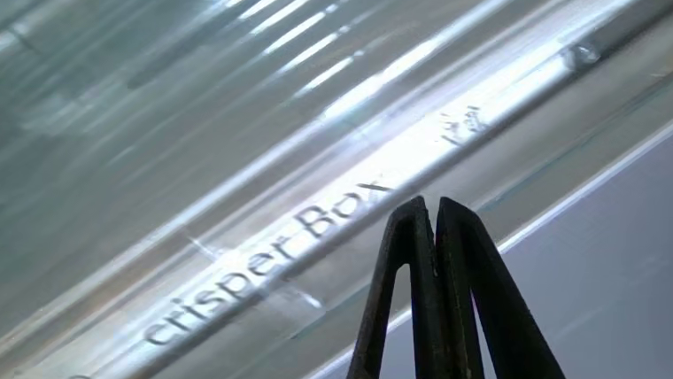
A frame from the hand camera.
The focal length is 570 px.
**How far is the point at (53, 307) from me, looking through this camera in centimeters? Round it.**
29

**What's the distance from my viewpoint to the point at (314, 109) in centimeters? Round it.**
28

**Camera-to-point at (131, 367) range in centimeters? Round it.**
29

**Distance of the point at (236, 208) from the lens in centimeters? Round it.**
28

**What's the depth of the point at (417, 30) in this frame in centimeters? Round it.**
28

**From the camera, how far is the point at (398, 76) in centimeters? Round it.**
28

**What's the camera depth reading for the point at (406, 135) in centimeters? Round it.**
28

**Using depth, how far is the point at (417, 30) from the point at (131, 367) in centimeters? Round it.**
22

